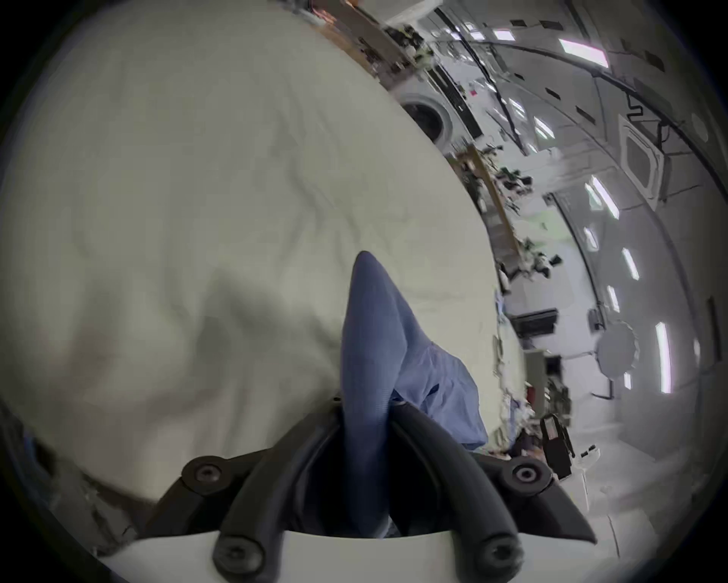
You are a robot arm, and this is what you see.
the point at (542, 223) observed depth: 387.1 cm
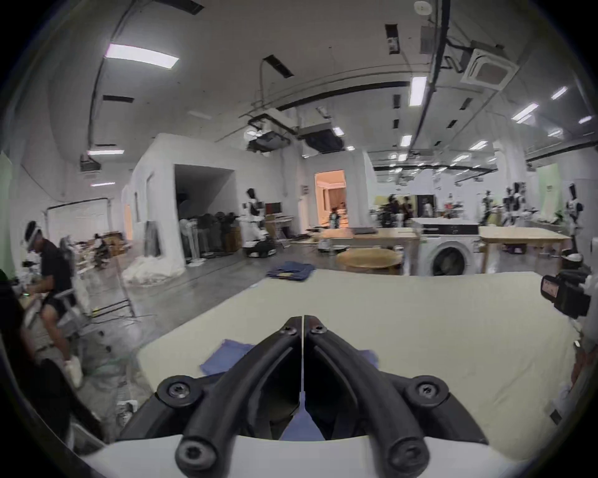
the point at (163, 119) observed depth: 381.0 cm
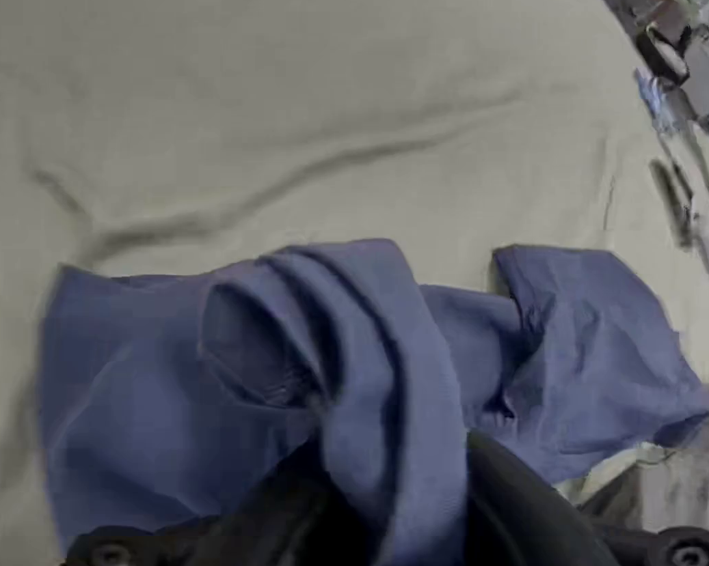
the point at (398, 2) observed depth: 29.2 cm
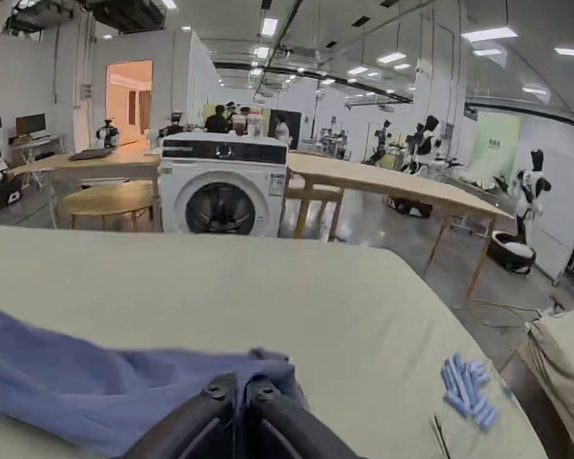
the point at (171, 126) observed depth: 229.9 cm
